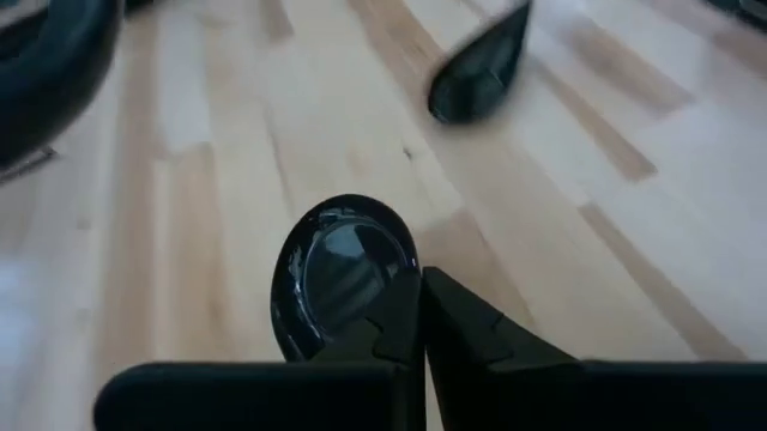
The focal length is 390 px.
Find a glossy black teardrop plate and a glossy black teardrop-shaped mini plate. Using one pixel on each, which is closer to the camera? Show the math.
Glossy black teardrop plate: at (472, 82), depth ≈ 23.2 cm
Glossy black teardrop-shaped mini plate: at (350, 246), depth ≈ 12.4 cm
Depths: 12.4 < 23.2
Answer: glossy black teardrop-shaped mini plate
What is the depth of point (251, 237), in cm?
22.7
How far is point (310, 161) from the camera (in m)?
0.247
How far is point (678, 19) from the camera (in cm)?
22.9
